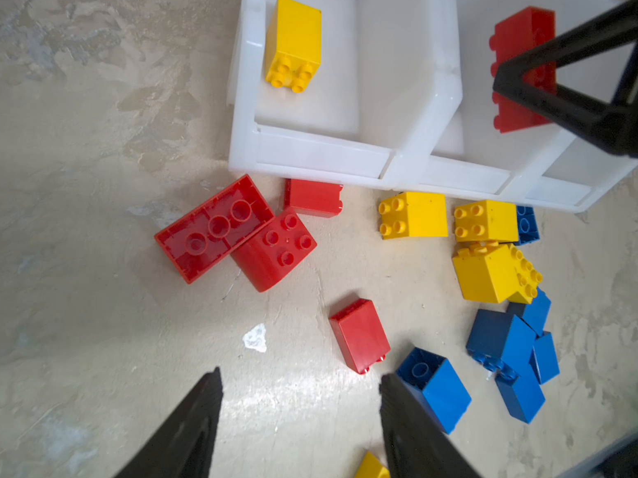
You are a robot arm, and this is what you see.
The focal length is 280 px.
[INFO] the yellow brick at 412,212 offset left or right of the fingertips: right 0.080 meters
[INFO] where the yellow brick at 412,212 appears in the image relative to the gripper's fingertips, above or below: above
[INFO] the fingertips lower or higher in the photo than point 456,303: lower
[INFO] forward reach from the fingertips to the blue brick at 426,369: 0.077 meters
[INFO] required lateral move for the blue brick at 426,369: right
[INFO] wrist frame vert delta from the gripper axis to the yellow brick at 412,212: up 0.010 meters
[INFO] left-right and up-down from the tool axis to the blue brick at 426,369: right 0.090 meters, down 0.088 meters
